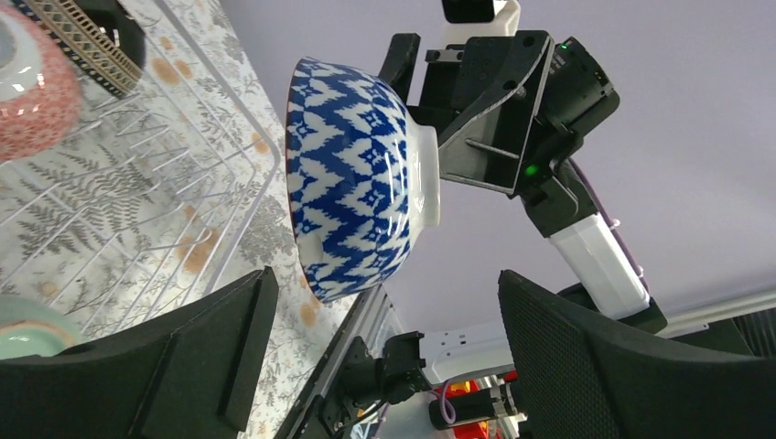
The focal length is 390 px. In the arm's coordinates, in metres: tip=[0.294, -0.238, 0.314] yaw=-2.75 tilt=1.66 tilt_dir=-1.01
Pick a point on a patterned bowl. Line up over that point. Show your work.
Patterned bowl: pixel (362, 157)
Spot straight below the gripper: (329, 294)
Gap right in the picture ≈ -0.035 m (as if seen from straight overhead; perspective puts the point's pixel right of the landing spot)
Gap up in the picture ≈ 0.024 m
Picture right, in the arm's axes = (cos(yaw), sin(yaw)) = (cos(-2.75), sin(-2.75)) = (-0.924, -0.382)
Picture up, in the arm's axes = (-sin(yaw), cos(yaw)) = (0.382, -0.924)
Move = gap right * picture right + gap up * picture up = -0.035 * (-0.924, -0.382) + 0.024 * (0.382, -0.924) = (0.042, -0.009) m
New position = tip + move = (0.294, -0.238) + (0.042, -0.009) = (0.336, -0.247) m
Length of the move = sqrt(0.042^2 + (-0.009)^2) = 0.043 m
Lined up to begin with (within 0.02 m)? 0.043 >= 0.02, so no
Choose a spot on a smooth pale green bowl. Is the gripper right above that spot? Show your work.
Smooth pale green bowl: pixel (38, 333)
Spot straight below the gripper: (329, 294)
Gap right in the picture ≈ -0.026 m
Gap up in the picture ≈ 0.030 m (as if seen from straight overhead; perspective puts the point's pixel below the landing spot)
Picture right, in the arm's axes = (cos(yaw), sin(yaw)) = (cos(-2.75), sin(-2.75)) = (-0.924, -0.382)
Picture up, in the arm's axes = (-sin(yaw), cos(yaw)) = (0.382, -0.924)
Move = gap right * picture right + gap up * picture up = -0.026 * (-0.924, -0.382) + 0.030 * (0.382, -0.924) = (0.035, -0.018) m
New position = tip + move = (0.294, -0.238) + (0.035, -0.018) = (0.329, -0.256) m
Length of the move = sqrt(0.035^2 + (-0.018)^2) = 0.039 m
Lined up (within 0.02 m)? 0.039 >= 0.02, so no
